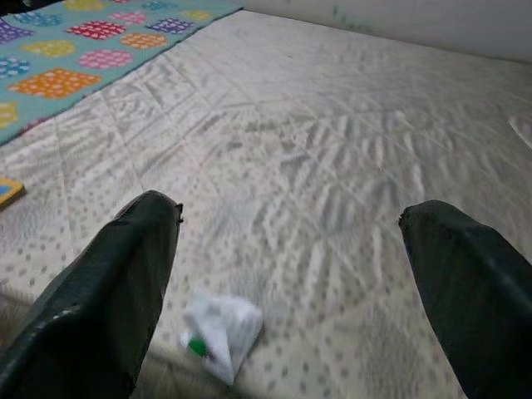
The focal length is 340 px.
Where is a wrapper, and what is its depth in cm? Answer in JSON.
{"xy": [218, 333], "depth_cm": 29.5}
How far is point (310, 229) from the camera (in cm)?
46.1
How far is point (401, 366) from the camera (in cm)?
33.4
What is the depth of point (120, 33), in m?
0.98
